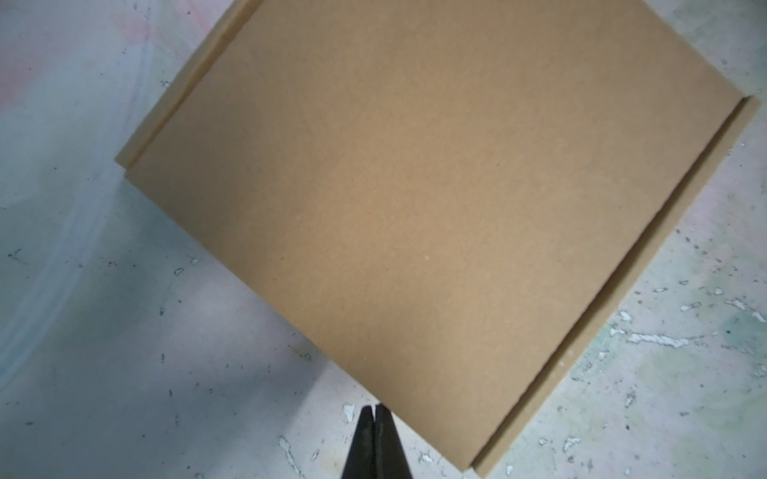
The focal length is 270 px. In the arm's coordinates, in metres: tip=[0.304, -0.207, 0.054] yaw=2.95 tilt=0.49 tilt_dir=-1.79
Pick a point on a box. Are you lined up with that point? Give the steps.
Box: at (440, 170)
Spot straight below the gripper: (370, 417)
Gap right in the picture ≈ 0.023 m
Gap up in the picture ≈ 0.078 m
Picture right, in the arm's axes = (cos(yaw), sin(yaw)) = (cos(2.95), sin(2.95)) = (-0.982, 0.190)
Picture up, in the arm's axes = (-sin(yaw), cos(yaw)) = (-0.190, -0.982)
Move = gap right · picture right + gap up · picture up = 0.023 · (-0.982, 0.190) + 0.078 · (-0.190, -0.982) = (-0.037, -0.072) m
Target = tip + move = (0.304, -0.207) + (-0.037, -0.072) = (0.267, -0.279) m
Distance to move = √((-0.037)² + (-0.072)²) = 0.081 m
Lined up (within 0.02 m)? 0.081 ≥ 0.02, so no
